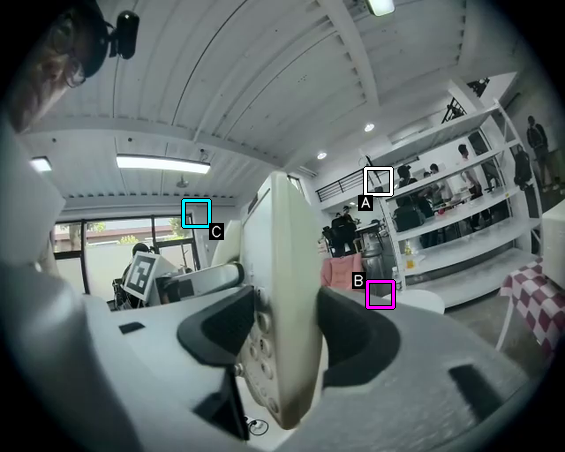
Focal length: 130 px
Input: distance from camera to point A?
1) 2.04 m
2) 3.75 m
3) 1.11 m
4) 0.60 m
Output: 3) 1.11 m
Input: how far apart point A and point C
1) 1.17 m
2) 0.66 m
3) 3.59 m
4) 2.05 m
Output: 3) 3.59 m
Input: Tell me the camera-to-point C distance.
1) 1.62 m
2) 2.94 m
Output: 2) 2.94 m
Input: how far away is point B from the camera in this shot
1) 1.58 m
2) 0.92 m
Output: 1) 1.58 m
